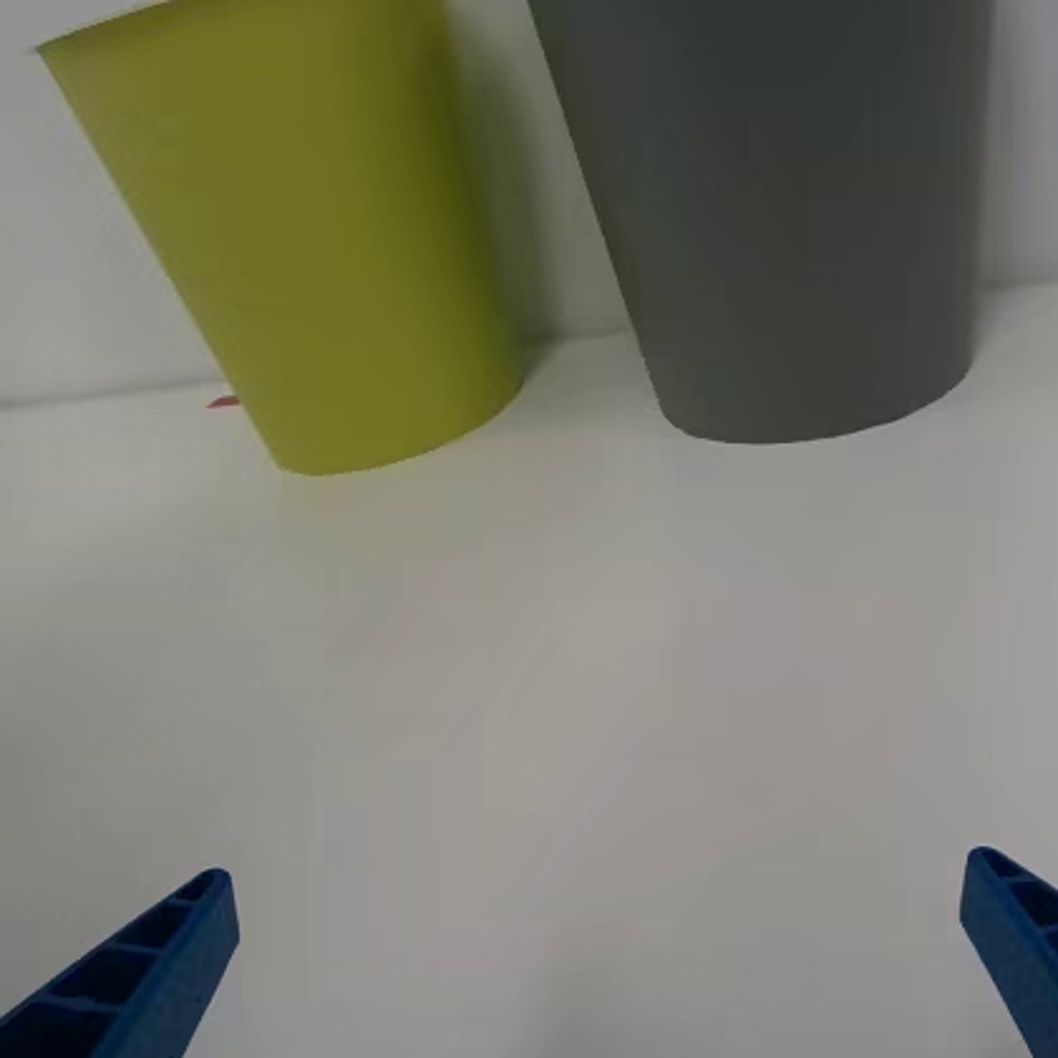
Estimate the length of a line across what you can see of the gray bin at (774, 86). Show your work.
Real span ~ 16.8 cm
Edges: (591, 187), (986, 59)
Span in the image = sqrt((986 - 591)**2 + (187 - 59)**2) = 415 px
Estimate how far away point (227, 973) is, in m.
0.269
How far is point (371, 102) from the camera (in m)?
0.449
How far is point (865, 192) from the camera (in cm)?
38.8
